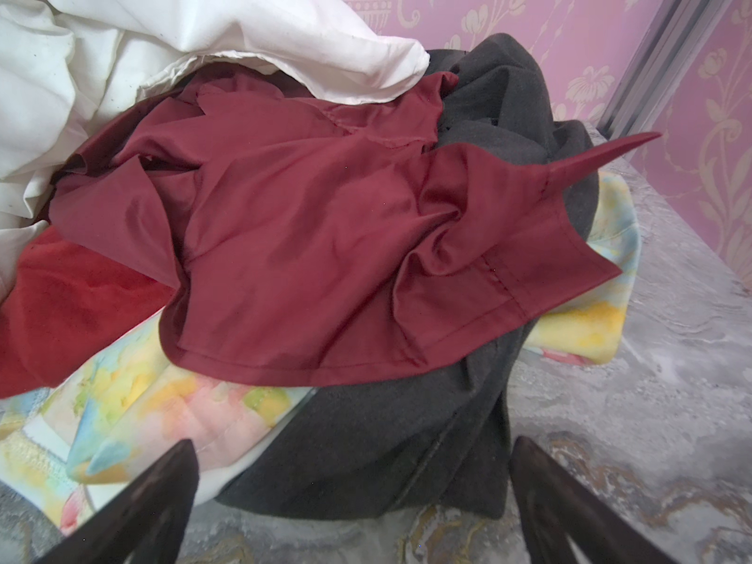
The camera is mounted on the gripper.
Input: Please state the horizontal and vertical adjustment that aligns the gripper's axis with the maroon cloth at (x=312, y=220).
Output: left by 1.8 cm; up by 3.5 cm
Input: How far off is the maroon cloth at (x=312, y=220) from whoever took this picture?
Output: approx. 17.2 cm
